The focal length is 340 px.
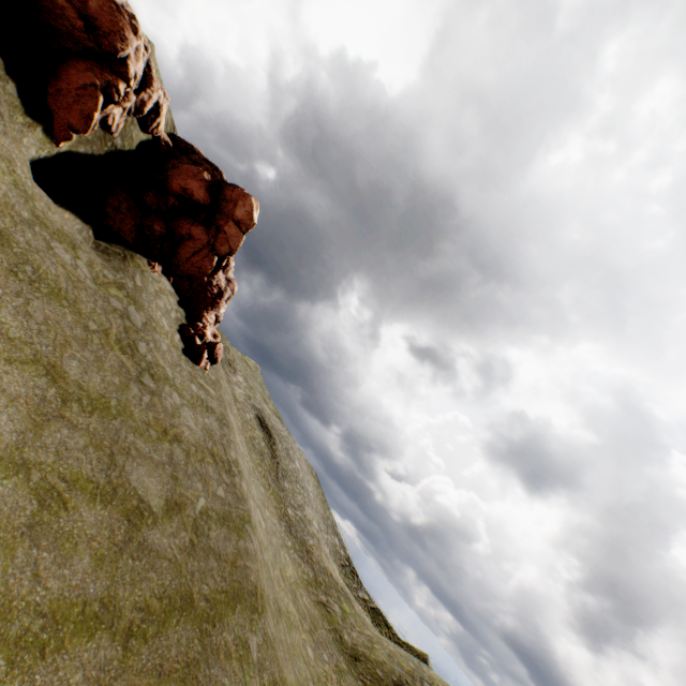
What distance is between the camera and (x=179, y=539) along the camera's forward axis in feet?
41.4

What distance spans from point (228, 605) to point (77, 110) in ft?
69.6

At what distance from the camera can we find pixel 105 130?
56.9 feet

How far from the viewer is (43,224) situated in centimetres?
1303

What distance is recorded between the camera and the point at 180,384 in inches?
713

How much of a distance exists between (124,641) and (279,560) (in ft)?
57.3

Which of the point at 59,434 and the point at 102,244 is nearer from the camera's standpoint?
the point at 59,434

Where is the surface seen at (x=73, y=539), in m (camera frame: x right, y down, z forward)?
(-7.14, 5.21, 9.09)

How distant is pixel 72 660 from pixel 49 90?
769 inches

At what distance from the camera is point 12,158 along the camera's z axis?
12469mm

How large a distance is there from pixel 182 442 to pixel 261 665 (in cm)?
925

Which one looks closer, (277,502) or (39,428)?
(39,428)

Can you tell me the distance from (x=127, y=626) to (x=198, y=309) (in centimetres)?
1840

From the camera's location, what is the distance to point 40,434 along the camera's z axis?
9555 mm

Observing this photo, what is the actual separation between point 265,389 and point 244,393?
28.0m

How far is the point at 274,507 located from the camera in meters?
32.7

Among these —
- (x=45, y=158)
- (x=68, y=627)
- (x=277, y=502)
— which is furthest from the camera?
(x=277, y=502)

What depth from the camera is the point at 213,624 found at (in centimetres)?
1199

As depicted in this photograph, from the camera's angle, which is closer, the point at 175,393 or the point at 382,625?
the point at 175,393

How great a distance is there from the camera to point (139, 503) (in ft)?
38.7

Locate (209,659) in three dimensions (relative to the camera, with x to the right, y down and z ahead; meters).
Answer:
(-4.31, 10.23, 11.08)

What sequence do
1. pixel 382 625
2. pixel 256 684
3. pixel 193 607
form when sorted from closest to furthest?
pixel 193 607 → pixel 256 684 → pixel 382 625

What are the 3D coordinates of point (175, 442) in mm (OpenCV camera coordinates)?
(-7462, 4410, 15258)
